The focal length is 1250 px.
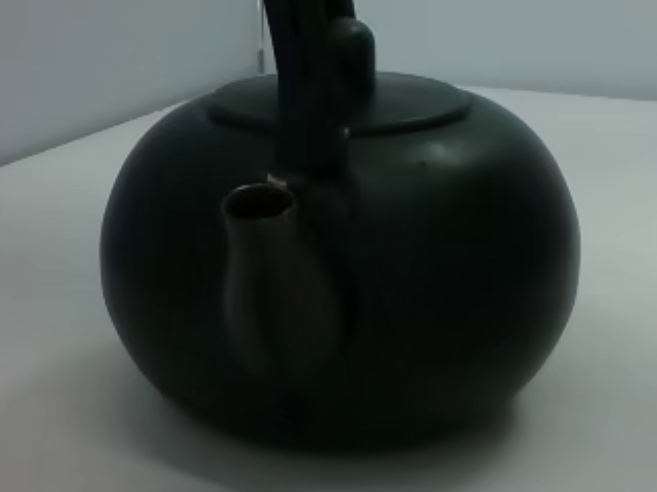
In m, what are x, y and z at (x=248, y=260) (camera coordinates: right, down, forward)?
(-0.016, 0.003, 0.255)

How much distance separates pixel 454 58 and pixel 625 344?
1.381ft

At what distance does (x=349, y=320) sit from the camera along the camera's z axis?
0.975 feet

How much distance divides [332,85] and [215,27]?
487mm

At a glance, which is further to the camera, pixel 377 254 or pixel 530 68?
pixel 530 68

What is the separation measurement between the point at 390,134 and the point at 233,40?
1.662 feet

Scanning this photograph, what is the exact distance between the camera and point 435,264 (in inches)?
12.04

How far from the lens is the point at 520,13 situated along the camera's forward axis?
0.775 m

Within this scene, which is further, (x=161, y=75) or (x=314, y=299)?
(x=161, y=75)

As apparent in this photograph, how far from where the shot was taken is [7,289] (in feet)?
1.497

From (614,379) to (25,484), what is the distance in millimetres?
176

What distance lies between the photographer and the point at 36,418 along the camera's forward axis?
0.359 meters

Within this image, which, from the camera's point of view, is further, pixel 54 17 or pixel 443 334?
pixel 54 17

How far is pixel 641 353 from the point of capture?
1.317 feet

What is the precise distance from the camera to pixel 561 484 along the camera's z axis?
1.063 ft

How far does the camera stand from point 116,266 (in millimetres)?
338

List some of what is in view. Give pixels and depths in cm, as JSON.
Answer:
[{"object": "teapot", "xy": [336, 260], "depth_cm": 29.3}]

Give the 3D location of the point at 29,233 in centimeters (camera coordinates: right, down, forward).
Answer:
(-12.4, -0.5, 51.9)
